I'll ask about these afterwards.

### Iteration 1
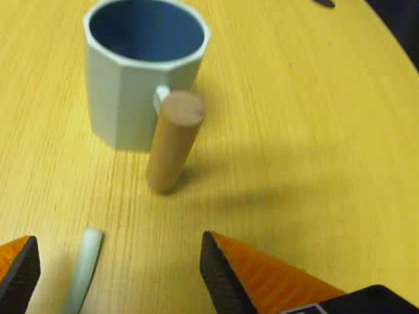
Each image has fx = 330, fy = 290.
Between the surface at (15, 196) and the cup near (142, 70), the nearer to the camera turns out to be the cup near (142, 70).
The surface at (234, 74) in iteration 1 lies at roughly 31.9 centimeters from the camera.

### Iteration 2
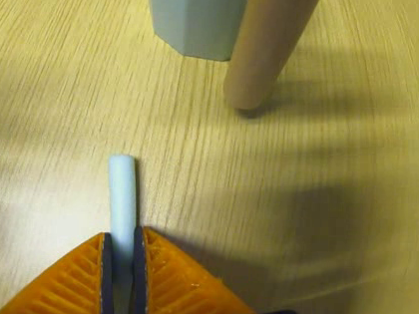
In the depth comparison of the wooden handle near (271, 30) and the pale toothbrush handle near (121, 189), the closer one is the wooden handle.
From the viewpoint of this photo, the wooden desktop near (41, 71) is 16.8 centimeters away.
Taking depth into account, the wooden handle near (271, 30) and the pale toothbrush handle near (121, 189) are 10.4 centimeters apart.

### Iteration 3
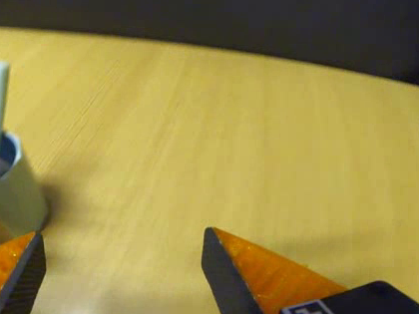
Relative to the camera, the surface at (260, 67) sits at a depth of 59.4 centimeters.
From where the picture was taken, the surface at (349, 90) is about 57.3 centimeters away.
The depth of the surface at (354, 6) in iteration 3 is 47.7 centimeters.
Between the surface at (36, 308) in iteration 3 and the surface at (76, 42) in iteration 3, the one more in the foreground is the surface at (36, 308) in iteration 3.
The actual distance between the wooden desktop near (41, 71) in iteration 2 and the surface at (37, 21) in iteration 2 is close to 4.9 centimeters.
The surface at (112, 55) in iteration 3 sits 57.6 centimeters from the camera.
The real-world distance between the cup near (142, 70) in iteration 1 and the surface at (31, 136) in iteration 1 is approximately 12.7 centimeters.
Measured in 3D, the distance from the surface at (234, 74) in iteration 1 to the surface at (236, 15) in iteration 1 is 12.8 centimeters.
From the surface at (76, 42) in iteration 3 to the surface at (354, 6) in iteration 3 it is 57.9 centimeters.
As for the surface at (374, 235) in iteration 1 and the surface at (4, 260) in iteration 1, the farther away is the surface at (374, 235) in iteration 1.
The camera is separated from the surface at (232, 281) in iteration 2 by 15.6 centimeters.
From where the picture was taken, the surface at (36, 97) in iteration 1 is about 24.3 centimeters away.
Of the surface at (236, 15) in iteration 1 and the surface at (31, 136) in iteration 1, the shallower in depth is the surface at (31, 136) in iteration 1.
